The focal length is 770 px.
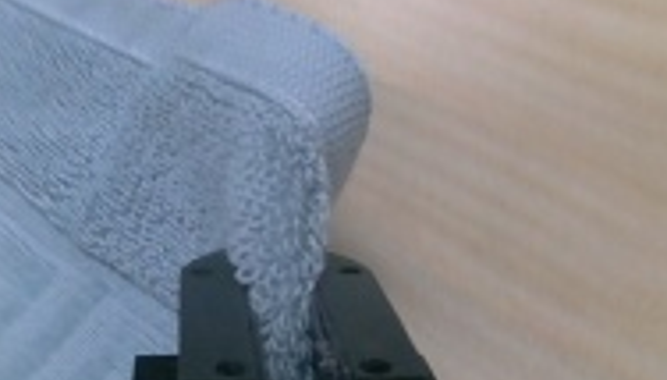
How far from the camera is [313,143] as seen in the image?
11.6cm

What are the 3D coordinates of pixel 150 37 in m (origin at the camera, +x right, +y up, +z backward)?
(-0.039, 0.032, -0.162)

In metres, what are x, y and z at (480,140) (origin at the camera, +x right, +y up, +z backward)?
(0.028, 0.009, -0.162)

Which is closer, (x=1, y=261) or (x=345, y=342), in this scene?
(x=345, y=342)

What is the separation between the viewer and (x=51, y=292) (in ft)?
0.420

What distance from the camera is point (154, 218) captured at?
0.424 ft

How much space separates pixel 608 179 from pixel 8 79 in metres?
0.123

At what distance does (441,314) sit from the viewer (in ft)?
0.459

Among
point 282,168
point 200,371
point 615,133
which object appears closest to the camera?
point 200,371

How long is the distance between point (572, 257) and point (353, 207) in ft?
0.133

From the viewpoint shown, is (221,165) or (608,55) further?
(608,55)

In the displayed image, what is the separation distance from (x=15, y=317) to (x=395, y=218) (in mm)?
73

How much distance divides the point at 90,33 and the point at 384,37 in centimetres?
6.5

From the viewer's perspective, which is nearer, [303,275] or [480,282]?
[303,275]

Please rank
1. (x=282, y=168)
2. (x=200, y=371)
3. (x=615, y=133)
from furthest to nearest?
(x=615, y=133) > (x=282, y=168) > (x=200, y=371)

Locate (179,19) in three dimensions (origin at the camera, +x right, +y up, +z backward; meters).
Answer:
(-0.033, 0.036, -0.166)

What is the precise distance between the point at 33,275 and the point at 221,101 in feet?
0.150

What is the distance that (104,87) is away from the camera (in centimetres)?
15.8

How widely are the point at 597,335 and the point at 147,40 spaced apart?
103mm

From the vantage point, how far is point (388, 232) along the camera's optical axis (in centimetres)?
15.1

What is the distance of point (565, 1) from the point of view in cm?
18.4

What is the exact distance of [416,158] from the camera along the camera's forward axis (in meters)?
0.161

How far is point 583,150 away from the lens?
0.521 ft
